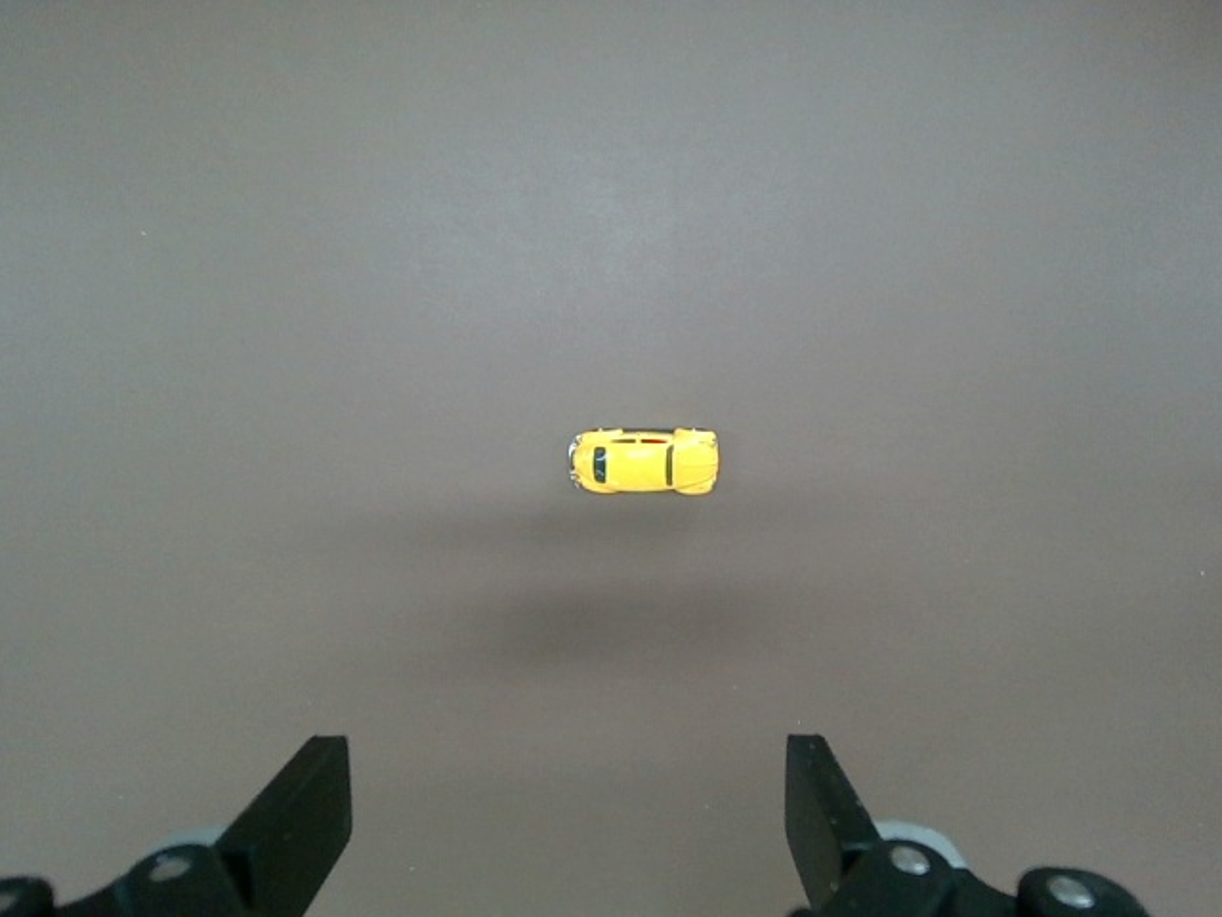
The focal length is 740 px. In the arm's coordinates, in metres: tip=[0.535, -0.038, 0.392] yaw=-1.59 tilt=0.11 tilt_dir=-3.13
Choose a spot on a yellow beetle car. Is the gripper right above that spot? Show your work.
Yellow beetle car: at (631, 459)
Going straight down, the gripper lands at: (601, 452)
Gap right in the image ~ 0.021 m
Gap up in the image ~ -0.005 m
Image right, in the arm's axes = (cos(yaw), sin(yaw)) = (cos(-1.59), sin(-1.59)) = (-0.019, -1.000)
Image up, in the arm's axes = (-sin(yaw), cos(yaw)) = (1.000, -0.019)
Move = gap right * image right + gap up * image up = 0.021 * (-0.019, -1.000) + (-0.005) * (1.000, -0.019) = (-0.005, -0.021) m
New position = tip + move = (0.535, -0.038) + (-0.005, -0.021) = (0.530, -0.059) m
Length of the move = sqrt((-0.005)**2 + (-0.021)**2) = 0.022 m
Lined up (within 0.02 m)? 0.022 >= 0.02, so no
